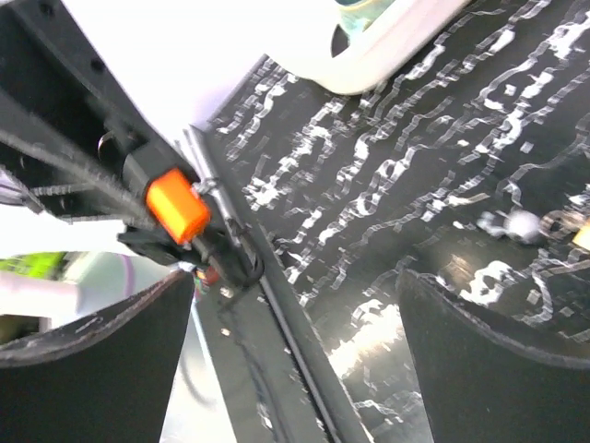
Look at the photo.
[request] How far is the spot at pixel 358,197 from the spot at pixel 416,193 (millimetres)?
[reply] Approximately 71 millimetres.
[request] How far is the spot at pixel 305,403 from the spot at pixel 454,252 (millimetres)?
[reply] Approximately 227 millimetres.
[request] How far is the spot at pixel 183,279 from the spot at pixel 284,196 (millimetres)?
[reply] Approximately 379 millimetres.
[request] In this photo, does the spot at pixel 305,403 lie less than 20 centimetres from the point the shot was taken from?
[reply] nope
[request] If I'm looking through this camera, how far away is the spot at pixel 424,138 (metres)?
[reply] The spot at pixel 424,138 sits about 0.405 metres away.
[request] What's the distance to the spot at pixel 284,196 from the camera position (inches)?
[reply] The camera is 20.2 inches from the spot at pixel 284,196.
